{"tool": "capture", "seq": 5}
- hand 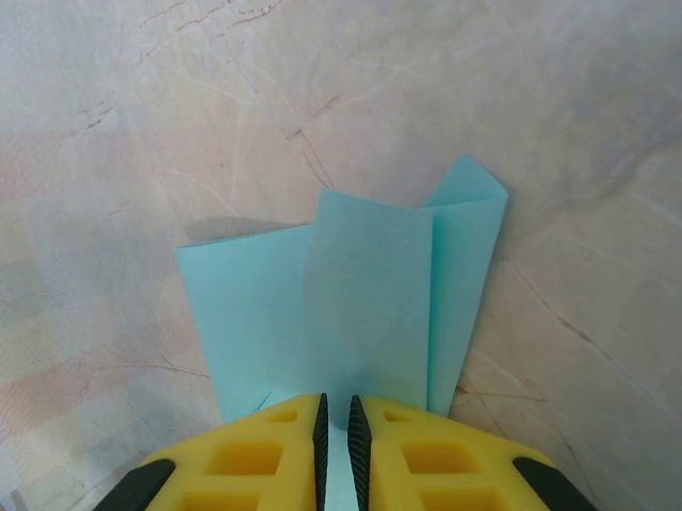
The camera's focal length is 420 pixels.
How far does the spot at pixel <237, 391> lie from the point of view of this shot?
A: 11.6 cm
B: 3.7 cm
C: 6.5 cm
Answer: A: 11.6 cm
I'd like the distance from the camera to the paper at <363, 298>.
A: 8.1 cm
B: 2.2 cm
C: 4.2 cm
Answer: A: 8.1 cm
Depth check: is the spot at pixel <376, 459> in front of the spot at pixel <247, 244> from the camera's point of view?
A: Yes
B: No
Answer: A: Yes
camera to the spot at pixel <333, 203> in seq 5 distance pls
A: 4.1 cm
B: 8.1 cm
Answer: B: 8.1 cm
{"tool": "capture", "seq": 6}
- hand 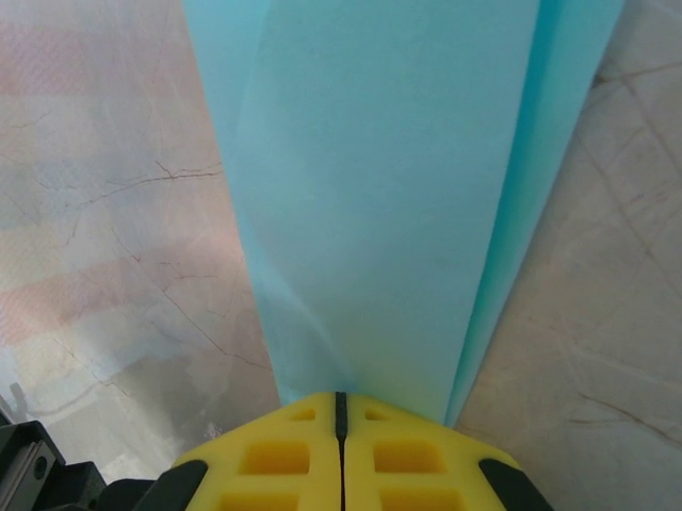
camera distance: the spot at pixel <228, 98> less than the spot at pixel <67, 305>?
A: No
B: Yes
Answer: B: Yes
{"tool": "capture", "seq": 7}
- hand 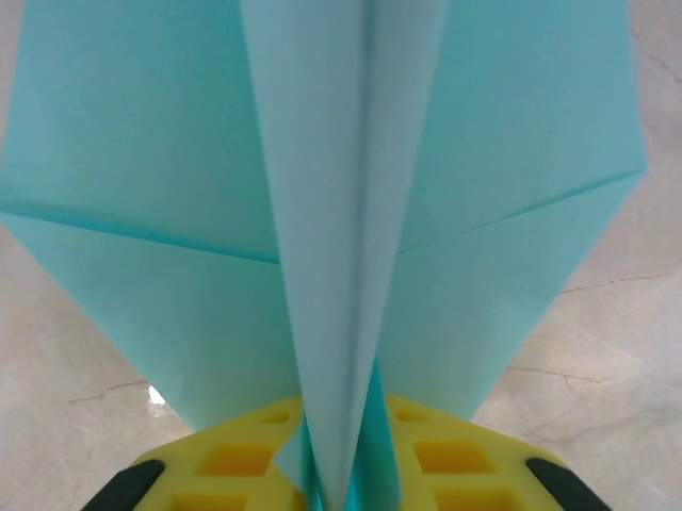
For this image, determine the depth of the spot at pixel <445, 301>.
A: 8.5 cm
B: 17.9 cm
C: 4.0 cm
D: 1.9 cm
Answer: A: 8.5 cm
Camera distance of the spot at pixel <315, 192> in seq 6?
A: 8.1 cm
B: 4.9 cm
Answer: A: 8.1 cm
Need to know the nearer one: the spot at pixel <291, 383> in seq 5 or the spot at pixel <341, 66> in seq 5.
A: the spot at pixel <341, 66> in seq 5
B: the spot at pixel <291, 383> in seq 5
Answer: A: the spot at pixel <341, 66> in seq 5
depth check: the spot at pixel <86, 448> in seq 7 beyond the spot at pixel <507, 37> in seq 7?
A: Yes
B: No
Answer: A: Yes
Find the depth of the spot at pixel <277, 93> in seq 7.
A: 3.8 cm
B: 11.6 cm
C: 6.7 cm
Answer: C: 6.7 cm
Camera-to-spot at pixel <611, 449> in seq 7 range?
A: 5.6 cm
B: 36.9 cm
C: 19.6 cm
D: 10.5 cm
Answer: D: 10.5 cm
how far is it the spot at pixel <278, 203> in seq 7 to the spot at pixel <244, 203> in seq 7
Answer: 0.6 cm
